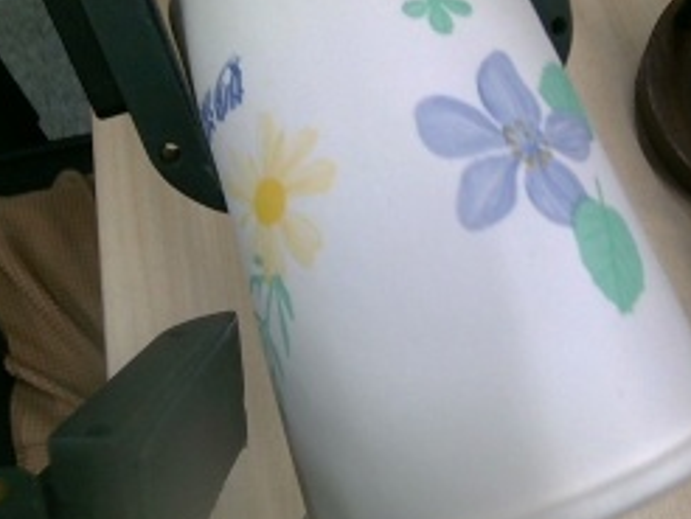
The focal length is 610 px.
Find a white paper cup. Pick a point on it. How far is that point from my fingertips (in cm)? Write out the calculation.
Where the fingertips would meet: at (465, 343), depth: about 11.2 cm
White paper cup: at (504, 399), depth: about 6.0 cm
Forward = object depth - fingertip depth = 6.0 - 11.2 = -5.2 cm
Right of the fingertips: about 0.0 cm
Down from the fingertips: about 0.2 cm
Total distance = sqrt(forward^2 + right^2 + down^2) = sqrt((-5.2)^2 + 0.0^2 + 0.2^2) = 5.2 cm
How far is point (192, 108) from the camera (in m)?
0.086
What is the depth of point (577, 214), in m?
0.068
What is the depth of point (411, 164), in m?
0.066
